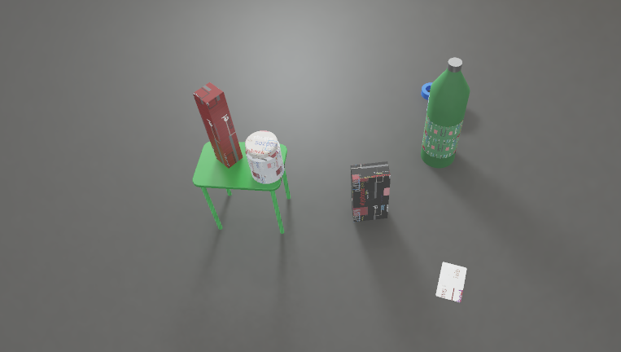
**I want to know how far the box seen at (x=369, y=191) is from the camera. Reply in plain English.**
Judging by eye, the box seen at (x=369, y=191) is 43.3 inches from the camera.

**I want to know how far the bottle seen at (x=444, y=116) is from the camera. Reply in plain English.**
Judging by eye, the bottle seen at (x=444, y=116) is 44.4 inches from the camera.

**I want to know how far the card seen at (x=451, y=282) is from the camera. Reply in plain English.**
Judging by eye, the card seen at (x=451, y=282) is 42.5 inches from the camera.

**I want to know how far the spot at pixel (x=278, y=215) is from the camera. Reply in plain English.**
Judging by eye, the spot at pixel (x=278, y=215) is 44.5 inches from the camera.

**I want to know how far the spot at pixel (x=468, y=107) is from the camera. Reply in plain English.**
Judging by eye, the spot at pixel (x=468, y=107) is 55.1 inches from the camera.

